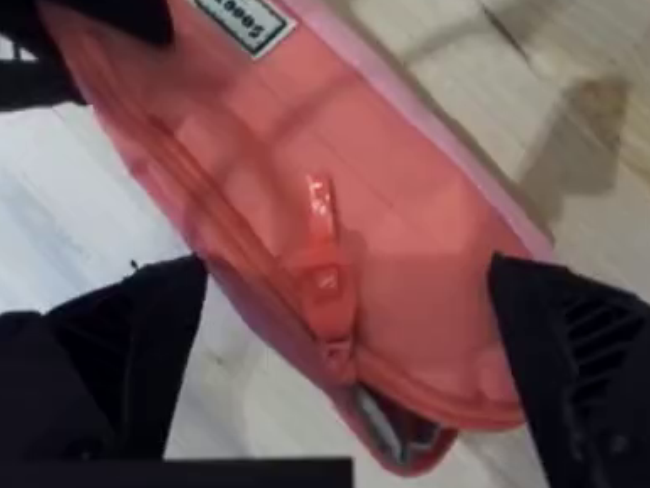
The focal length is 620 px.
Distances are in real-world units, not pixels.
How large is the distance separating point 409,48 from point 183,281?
13.8cm

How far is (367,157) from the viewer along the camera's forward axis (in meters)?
0.215

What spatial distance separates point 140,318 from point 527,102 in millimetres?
169

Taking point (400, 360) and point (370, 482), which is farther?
point (370, 482)

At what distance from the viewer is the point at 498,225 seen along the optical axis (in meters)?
0.219

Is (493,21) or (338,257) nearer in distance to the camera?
(338,257)

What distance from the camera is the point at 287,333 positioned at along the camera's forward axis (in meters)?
0.206

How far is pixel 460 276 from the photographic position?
0.207 metres

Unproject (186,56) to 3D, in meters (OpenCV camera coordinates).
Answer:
(-0.048, -0.065, 0.214)

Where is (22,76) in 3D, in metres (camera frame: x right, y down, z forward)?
(-0.091, -0.050, 0.188)

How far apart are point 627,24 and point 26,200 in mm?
300

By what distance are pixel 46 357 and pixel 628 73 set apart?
21.4cm

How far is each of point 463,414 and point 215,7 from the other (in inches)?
6.42

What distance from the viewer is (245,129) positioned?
0.697 feet

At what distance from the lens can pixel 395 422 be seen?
205 mm

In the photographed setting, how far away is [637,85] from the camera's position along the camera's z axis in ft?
0.739

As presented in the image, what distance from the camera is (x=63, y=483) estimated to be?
0.327ft

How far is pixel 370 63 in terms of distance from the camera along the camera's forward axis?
0.748 feet

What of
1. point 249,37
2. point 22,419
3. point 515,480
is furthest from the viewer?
point 515,480

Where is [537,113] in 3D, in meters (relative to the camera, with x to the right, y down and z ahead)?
(0.084, -0.051, 0.239)

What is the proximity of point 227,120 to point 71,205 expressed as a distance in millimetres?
154

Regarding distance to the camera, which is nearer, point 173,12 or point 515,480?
point 173,12

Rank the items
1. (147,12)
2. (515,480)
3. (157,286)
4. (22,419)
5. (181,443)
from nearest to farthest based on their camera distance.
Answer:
1. (22,419)
2. (157,286)
3. (147,12)
4. (515,480)
5. (181,443)
